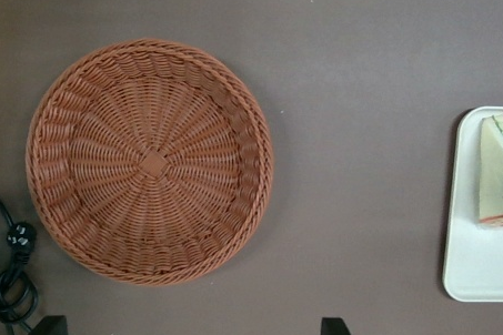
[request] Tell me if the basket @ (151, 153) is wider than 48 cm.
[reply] No.
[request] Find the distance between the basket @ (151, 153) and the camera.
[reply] 54.7 cm.
